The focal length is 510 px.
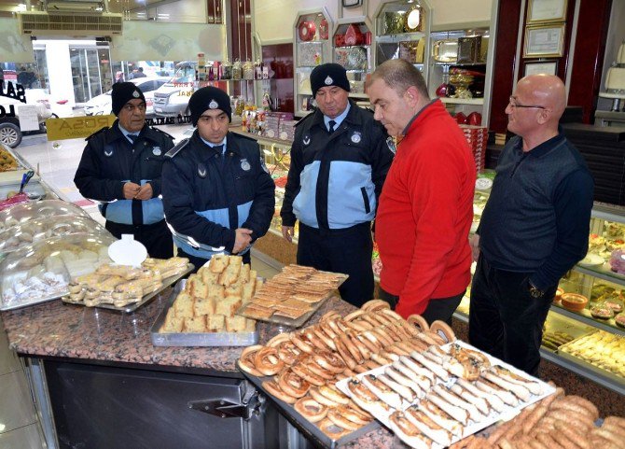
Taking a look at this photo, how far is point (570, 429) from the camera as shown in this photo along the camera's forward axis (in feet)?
4.41

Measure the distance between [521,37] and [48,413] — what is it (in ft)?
13.5

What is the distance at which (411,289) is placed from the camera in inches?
84.6

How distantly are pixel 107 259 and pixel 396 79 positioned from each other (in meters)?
1.67

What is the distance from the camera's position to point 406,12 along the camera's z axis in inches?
196

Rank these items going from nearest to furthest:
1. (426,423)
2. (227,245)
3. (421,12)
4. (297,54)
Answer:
(426,423) < (227,245) < (421,12) < (297,54)

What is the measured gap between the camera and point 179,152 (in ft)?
9.75

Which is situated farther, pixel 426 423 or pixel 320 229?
pixel 320 229

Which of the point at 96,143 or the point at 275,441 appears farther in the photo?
the point at 96,143

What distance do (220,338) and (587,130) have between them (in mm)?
2451

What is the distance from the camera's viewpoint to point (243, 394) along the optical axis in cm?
189

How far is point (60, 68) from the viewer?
632 cm

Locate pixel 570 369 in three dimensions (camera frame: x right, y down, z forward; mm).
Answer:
(1613, 904, 3199)

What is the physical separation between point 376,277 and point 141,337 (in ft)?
8.75

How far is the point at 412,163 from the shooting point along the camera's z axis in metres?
2.14

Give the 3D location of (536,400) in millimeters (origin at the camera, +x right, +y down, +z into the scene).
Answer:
(648, 509, 1477)

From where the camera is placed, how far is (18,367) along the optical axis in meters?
3.90

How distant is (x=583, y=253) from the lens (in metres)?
2.53

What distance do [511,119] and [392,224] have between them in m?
0.91

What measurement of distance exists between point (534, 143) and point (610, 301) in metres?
1.38

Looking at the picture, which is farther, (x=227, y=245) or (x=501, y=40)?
(x=501, y=40)

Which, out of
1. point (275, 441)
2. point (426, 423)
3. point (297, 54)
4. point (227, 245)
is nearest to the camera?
point (426, 423)

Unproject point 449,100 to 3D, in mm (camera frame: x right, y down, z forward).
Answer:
(1256, -1140, 4699)
